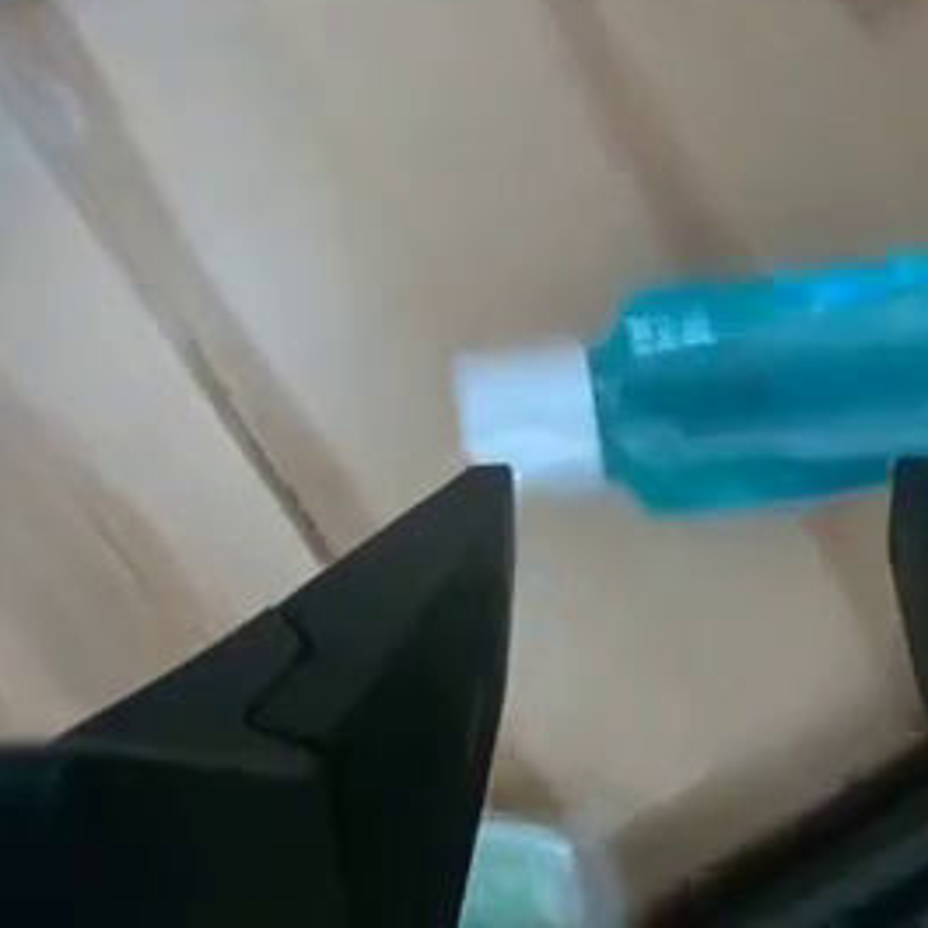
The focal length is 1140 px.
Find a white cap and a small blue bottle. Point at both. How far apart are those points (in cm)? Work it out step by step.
White cap: pixel (523, 386), depth ≈ 17.5 cm
Small blue bottle: pixel (758, 390), depth ≈ 16.6 cm
Gap across the image ≈ 3.5 cm
Depth gap = 17.5 - 16.6 = 0.9 cm
Straight-line distance = √(gap across the image² + depth gap²) = √(3.5² + 0.9²) = 3.6 cm
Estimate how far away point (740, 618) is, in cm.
19.3
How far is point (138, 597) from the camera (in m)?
0.186
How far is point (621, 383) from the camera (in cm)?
16.6
